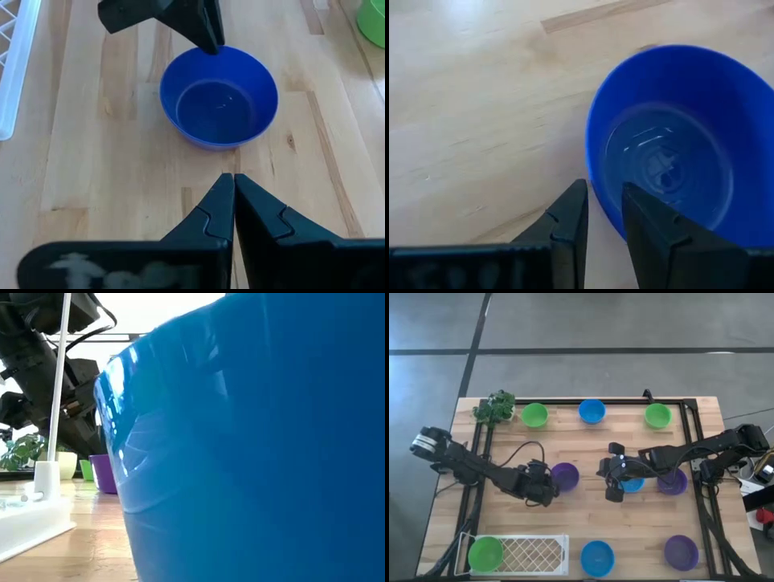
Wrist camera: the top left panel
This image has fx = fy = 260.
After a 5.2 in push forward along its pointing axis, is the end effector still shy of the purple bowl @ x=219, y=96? yes
